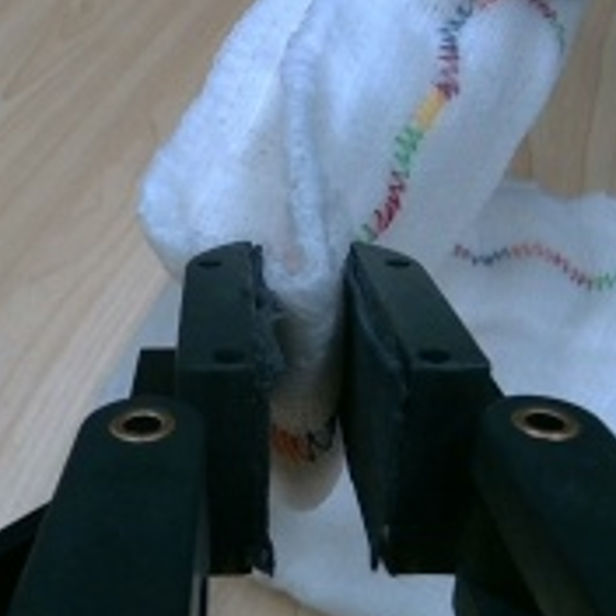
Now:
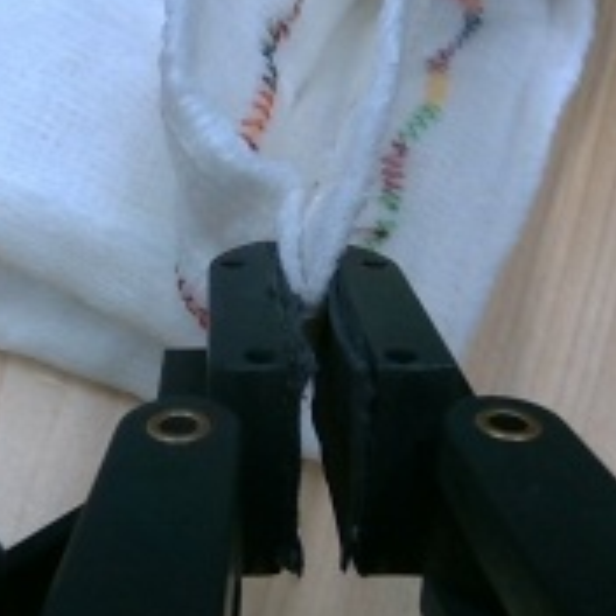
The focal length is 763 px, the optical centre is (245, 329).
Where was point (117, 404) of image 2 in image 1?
out of view
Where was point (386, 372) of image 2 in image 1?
on the gripper
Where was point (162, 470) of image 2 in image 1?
on the gripper
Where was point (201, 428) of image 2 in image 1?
on the gripper
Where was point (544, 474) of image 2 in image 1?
on the gripper
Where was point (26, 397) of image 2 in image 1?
out of view
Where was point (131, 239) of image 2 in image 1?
hidden
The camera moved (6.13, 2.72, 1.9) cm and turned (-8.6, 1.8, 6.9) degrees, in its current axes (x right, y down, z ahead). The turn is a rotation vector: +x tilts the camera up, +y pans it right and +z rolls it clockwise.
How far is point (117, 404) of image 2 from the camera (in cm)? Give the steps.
In image 1: out of view, so can't triangulate
Depth by eye ≈ 14.9 cm
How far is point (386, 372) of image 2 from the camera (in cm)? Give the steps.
In image 1: it moves with the camera, so can't triangulate
Depth by eye ≈ 7.8 cm
